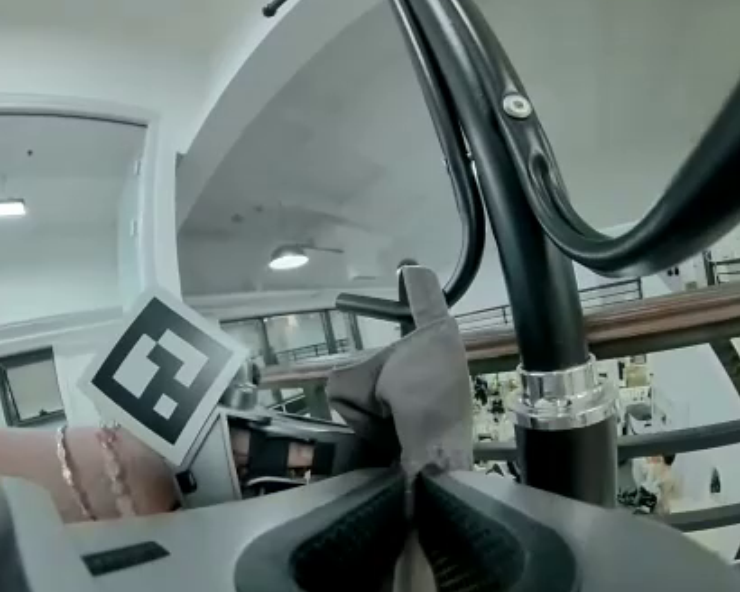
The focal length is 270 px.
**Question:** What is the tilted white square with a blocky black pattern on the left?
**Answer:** A printed visual tracking marker

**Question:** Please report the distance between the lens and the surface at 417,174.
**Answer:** roughly 12.8 feet

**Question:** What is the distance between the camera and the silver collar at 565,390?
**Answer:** roughly 0.3 feet

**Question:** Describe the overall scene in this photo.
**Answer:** A gripper's jaws reach in from the bottom toward a grey, cloth-like piece beside a curved black tubular frame with a shiny silver collar. Part of a person's arm wearing bracelets is at the lower left. Behind is a pale indoor space with a railing that overlooks a cluttered area below.

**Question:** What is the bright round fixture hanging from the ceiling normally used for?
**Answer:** Lighting the room

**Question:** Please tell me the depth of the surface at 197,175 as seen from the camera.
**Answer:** roughly 4.8 feet

